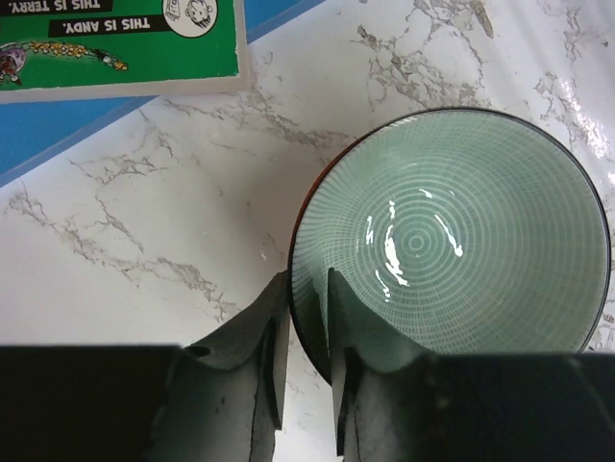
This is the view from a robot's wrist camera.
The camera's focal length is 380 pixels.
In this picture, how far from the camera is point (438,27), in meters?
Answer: 0.188 m
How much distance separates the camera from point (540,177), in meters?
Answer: 0.135 m
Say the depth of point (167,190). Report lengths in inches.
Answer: 7.8 in
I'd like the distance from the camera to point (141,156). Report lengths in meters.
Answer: 0.196 m
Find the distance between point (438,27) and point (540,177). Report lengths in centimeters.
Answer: 10.1 cm
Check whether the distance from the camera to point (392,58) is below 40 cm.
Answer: Yes
